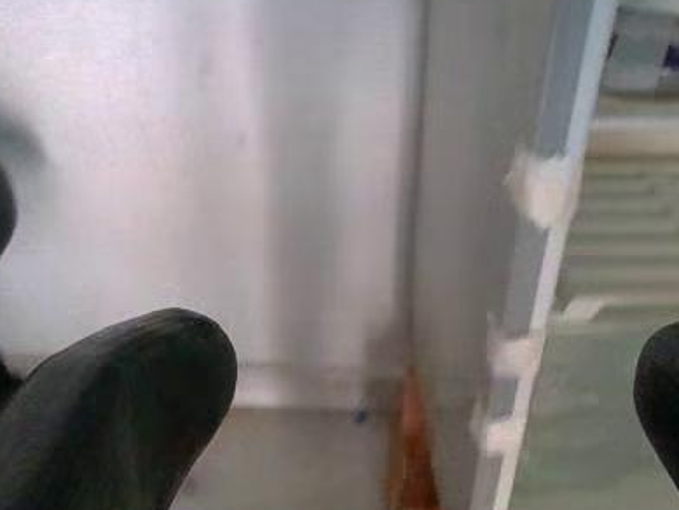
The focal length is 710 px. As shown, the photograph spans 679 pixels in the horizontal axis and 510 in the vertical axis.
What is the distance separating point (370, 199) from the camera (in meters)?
0.90

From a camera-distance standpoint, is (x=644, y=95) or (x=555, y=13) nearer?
(x=555, y=13)

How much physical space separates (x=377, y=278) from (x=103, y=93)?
40.5 cm

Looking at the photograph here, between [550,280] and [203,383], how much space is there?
0.37 meters

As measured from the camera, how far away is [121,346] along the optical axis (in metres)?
0.08

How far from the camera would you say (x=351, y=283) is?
38.16 inches

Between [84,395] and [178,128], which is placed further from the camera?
[178,128]

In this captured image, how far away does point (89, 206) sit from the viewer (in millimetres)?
926

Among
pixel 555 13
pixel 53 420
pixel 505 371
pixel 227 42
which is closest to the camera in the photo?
pixel 53 420

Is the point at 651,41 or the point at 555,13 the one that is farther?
the point at 651,41

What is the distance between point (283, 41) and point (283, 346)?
0.43 meters

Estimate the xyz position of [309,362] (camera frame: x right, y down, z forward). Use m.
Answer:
(-0.043, 0.160, 1.048)

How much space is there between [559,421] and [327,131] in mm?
431

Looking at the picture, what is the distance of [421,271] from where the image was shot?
0.86 metres

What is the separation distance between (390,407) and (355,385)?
64 mm

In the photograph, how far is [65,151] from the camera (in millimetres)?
887

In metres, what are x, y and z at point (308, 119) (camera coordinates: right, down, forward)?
(-0.036, -0.157, 0.852)

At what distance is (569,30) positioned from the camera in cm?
34.6

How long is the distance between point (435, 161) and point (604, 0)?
385 mm

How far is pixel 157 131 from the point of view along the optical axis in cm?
86.9

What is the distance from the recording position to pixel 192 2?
31.03 inches

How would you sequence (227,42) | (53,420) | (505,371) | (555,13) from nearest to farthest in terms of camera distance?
1. (53,420)
2. (555,13)
3. (505,371)
4. (227,42)

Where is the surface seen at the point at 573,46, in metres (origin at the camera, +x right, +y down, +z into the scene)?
(0.114, -0.102, 0.349)
